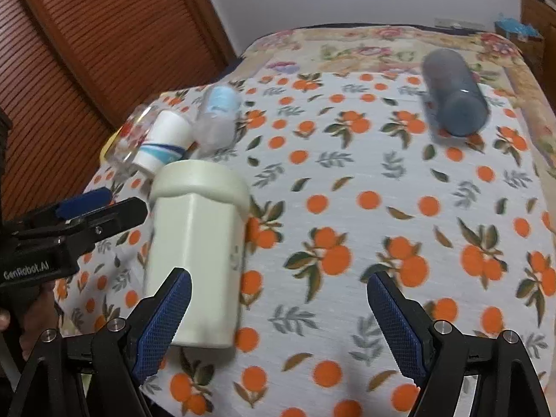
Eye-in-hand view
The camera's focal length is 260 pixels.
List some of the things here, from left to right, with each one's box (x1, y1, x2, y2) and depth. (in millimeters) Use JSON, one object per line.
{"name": "clear plastic bottle", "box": [104, 97, 160, 172], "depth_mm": 349}
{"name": "clear plastic bottle", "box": [193, 84, 242, 155], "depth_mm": 306}
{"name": "dark gray tumbler", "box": [422, 49, 489, 137], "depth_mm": 204}

